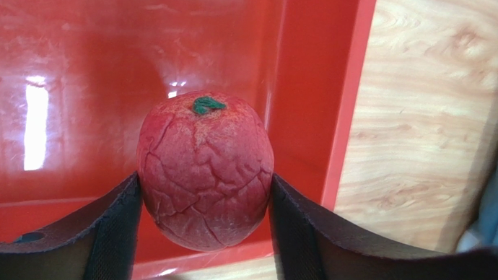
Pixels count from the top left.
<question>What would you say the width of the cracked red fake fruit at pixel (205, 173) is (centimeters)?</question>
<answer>It's about 5.6cm across.</answer>
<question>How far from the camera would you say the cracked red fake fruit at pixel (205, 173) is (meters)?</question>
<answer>About 0.117m from the camera.</answer>
